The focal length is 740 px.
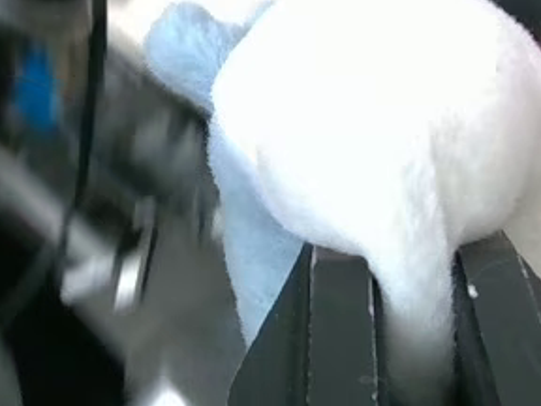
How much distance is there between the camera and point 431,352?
7.4 centimetres

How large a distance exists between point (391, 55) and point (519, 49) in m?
0.018

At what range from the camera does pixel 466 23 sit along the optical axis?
0.275 ft

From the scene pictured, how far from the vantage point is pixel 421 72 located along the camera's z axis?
0.257 feet

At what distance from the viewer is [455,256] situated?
0.249 feet

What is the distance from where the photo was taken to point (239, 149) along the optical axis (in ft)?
0.290

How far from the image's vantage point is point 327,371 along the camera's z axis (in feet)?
0.212

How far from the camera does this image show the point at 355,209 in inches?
2.94

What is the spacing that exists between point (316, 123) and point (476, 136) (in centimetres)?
1.7

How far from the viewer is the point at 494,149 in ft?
0.252

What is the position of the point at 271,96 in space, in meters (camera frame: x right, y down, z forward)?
(0.000, -0.012, 0.084)

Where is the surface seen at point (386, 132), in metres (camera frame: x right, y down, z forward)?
(0.012, -0.007, 0.074)

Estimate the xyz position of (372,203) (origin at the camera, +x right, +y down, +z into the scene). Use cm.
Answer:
(1.0, 0.0, 7.4)

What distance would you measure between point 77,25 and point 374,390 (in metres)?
0.289

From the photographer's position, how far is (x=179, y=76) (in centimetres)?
11.7
